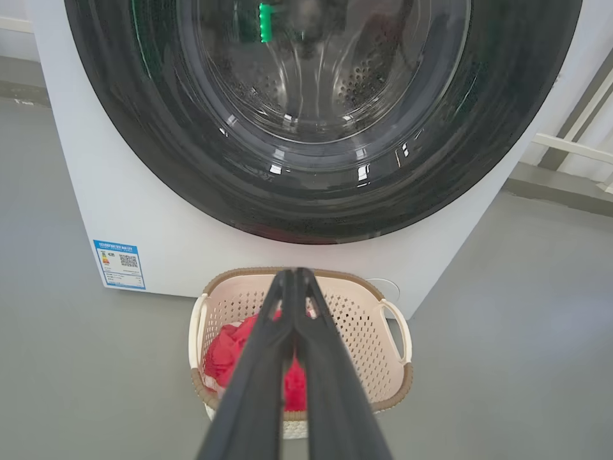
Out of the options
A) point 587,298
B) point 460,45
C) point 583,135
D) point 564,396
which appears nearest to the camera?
point 460,45

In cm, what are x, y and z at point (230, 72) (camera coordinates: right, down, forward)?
(-8.5, -17.6, 34.2)

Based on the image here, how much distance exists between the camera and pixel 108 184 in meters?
0.395

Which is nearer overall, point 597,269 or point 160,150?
point 160,150

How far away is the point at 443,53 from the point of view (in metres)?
0.315

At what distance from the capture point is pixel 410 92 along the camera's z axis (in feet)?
1.162

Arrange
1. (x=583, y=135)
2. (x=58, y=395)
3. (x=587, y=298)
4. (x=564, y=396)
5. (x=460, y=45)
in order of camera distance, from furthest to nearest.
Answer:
1. (x=583, y=135)
2. (x=587, y=298)
3. (x=564, y=396)
4. (x=58, y=395)
5. (x=460, y=45)

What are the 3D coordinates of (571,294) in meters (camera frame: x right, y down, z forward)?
(0.708, 0.174, 0.818)

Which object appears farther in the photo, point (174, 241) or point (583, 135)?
point (583, 135)

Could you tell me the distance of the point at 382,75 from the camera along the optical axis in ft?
1.141

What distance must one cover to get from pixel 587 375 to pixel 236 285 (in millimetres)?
714

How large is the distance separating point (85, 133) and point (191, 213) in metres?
0.154

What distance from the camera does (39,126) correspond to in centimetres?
78.7

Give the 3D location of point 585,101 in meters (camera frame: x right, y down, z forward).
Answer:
(1.035, -0.476, 1.109)

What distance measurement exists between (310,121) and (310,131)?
13 millimetres

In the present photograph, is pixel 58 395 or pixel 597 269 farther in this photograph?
pixel 597 269

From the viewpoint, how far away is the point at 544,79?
29.2 centimetres

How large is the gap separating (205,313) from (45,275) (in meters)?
0.350

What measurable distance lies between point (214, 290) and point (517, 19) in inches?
17.84

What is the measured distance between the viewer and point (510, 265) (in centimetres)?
87.4

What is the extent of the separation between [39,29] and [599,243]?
1552 millimetres

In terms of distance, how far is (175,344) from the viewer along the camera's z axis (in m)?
0.493

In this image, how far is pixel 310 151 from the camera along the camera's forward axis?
15.67 inches
